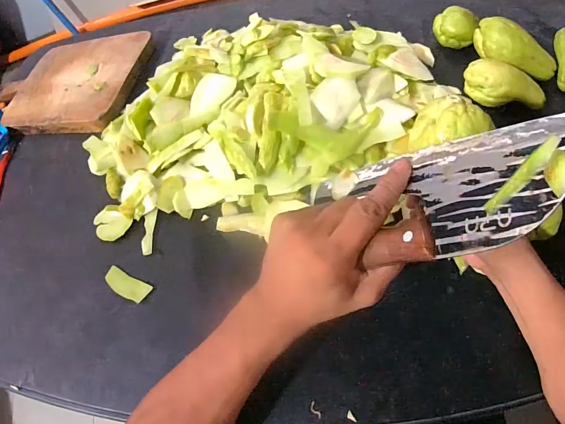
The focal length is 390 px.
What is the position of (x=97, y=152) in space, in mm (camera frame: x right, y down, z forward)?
(-263, -77, 504)

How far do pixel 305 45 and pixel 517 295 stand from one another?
391 millimetres

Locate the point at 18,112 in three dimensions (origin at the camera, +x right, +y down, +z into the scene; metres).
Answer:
(-0.515, -0.172, 0.609)

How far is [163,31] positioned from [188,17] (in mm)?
73

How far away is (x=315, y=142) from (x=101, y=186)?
30.7 cm

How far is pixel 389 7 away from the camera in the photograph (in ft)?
2.20

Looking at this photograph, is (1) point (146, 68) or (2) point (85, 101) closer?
(2) point (85, 101)

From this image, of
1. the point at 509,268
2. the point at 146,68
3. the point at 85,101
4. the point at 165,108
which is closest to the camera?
the point at 509,268

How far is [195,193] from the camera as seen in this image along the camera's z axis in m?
0.47

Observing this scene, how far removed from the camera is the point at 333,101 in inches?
17.50

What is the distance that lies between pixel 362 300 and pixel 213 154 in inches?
10.57

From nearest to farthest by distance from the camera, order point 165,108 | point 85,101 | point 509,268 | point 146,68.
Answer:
point 509,268
point 165,108
point 85,101
point 146,68

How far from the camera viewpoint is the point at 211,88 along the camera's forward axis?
0.52 metres

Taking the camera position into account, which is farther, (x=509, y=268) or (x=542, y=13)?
(x=542, y=13)

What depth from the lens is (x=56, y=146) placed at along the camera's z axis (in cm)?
58.5

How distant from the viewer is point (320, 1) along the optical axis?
711 mm

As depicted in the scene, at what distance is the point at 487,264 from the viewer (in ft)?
1.01

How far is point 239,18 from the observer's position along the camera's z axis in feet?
2.29

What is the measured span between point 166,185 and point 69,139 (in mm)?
265

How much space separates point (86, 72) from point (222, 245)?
0.46 meters

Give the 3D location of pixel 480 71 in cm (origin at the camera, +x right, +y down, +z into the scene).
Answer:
(25.8, -18.1, 44.0)

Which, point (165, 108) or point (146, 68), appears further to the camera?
point (146, 68)

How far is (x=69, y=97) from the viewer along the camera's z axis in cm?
60.1
